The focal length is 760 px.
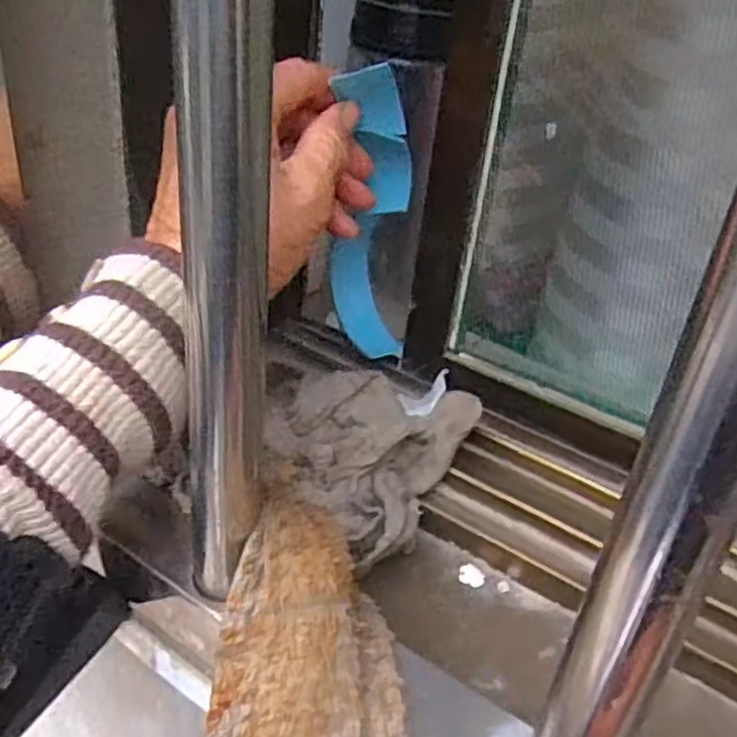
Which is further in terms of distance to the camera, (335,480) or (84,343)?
(335,480)

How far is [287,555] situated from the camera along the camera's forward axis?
235 millimetres

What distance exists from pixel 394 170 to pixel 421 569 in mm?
167

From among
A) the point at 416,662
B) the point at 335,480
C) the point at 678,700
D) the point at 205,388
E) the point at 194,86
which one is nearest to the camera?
the point at 194,86

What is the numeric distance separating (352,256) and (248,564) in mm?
187

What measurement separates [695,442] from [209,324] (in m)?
0.12

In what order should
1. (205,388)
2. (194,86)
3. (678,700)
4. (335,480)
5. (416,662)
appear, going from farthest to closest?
(335,480)
(678,700)
(416,662)
(205,388)
(194,86)

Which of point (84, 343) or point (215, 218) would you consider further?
point (84, 343)

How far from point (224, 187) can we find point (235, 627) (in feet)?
0.42

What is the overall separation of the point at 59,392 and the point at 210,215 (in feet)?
0.25

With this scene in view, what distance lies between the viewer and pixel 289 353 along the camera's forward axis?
392mm

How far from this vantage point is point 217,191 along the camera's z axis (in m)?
0.18

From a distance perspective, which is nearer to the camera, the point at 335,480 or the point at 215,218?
the point at 215,218

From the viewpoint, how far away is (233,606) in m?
0.23

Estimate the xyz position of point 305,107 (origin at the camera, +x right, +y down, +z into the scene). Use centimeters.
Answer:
(-2.4, -10.0, 29.2)

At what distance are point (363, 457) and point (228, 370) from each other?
0.11 metres

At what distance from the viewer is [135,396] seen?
22.9 cm

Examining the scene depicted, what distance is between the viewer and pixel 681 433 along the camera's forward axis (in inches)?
5.29

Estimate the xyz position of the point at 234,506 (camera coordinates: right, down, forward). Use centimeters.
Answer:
(-4.1, 4.3, 23.4)

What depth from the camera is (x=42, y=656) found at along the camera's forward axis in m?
0.23

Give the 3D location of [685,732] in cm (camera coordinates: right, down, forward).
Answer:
(10.6, 12.2, 25.6)

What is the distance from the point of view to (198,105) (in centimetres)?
16.7

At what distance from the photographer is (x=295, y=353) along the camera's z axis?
0.39 meters
